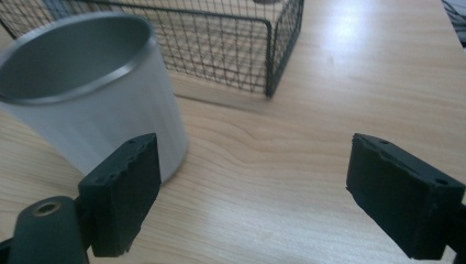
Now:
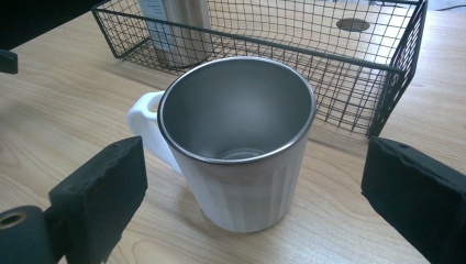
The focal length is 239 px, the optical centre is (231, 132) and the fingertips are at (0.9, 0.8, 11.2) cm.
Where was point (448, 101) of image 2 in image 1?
[343, 58]
